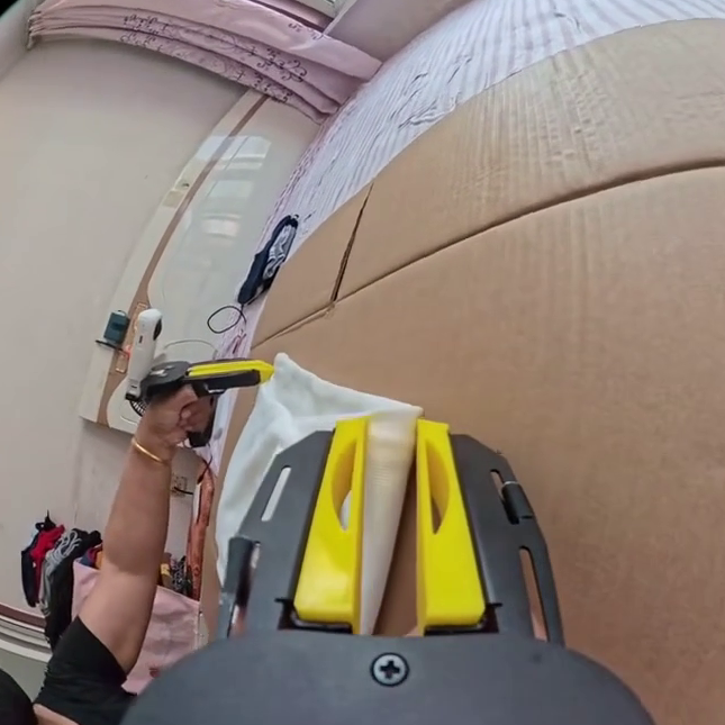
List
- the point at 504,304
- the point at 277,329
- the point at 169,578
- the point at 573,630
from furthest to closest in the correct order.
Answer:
the point at 169,578 → the point at 277,329 → the point at 504,304 → the point at 573,630

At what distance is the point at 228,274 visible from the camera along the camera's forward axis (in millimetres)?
1807

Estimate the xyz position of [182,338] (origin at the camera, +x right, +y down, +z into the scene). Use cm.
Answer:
(-100.3, -16.7, 164.6)

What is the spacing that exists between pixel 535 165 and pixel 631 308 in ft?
0.61

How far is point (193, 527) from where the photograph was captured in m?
1.27

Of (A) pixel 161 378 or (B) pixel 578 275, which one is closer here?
(B) pixel 578 275

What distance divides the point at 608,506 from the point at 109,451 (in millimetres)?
2144

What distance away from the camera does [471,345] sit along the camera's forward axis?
242mm

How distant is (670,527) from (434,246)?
324 millimetres

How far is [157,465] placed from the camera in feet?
1.70

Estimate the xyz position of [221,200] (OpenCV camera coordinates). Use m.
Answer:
(-0.911, -1.078, 1.870)

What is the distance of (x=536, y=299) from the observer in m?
0.20

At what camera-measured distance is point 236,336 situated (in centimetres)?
149.2

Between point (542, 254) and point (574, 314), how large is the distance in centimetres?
6.2

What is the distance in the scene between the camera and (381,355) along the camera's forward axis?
0.35 metres

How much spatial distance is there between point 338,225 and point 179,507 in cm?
178.4

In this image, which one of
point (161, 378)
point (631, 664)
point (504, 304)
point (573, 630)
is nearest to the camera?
point (631, 664)

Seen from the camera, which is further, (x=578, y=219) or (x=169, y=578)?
(x=169, y=578)

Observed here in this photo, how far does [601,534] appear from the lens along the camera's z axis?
11.4 cm

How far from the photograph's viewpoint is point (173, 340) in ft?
5.33

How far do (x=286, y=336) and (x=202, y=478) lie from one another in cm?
102.6

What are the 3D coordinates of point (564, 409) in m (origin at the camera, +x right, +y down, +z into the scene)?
(0.118, 0.023, 0.160)
